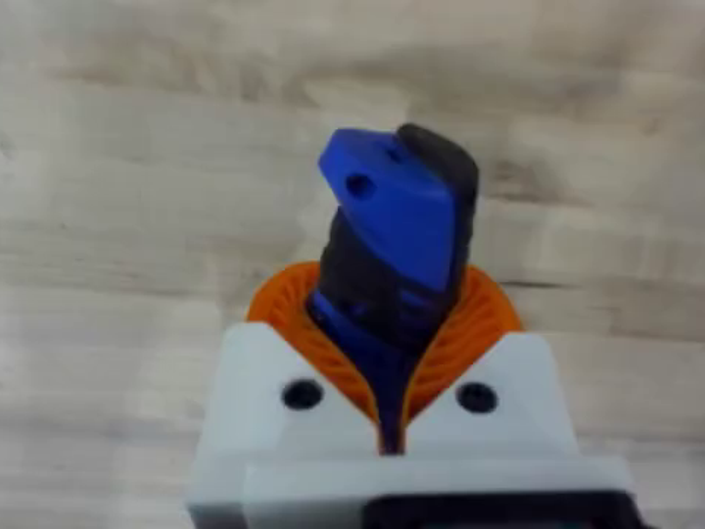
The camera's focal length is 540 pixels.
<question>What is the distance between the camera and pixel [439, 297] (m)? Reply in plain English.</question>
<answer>Pixel [439, 297] lies at roughly 0.161 m from the camera.</answer>
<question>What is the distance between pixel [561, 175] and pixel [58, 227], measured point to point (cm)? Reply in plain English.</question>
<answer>The distance from pixel [561, 175] to pixel [58, 227] is 34.8 cm.</answer>
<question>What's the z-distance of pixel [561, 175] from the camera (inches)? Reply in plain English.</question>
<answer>Pixel [561, 175] has a depth from the camera of 14.5 in.</answer>
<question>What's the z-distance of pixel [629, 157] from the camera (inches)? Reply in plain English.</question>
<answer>Pixel [629, 157] is at a depth of 14.4 in.</answer>
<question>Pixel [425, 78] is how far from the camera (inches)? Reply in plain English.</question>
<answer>The estimated depth of pixel [425, 78] from the camera is 13.8 in.</answer>
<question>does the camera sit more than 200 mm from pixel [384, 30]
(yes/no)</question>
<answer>Yes</answer>
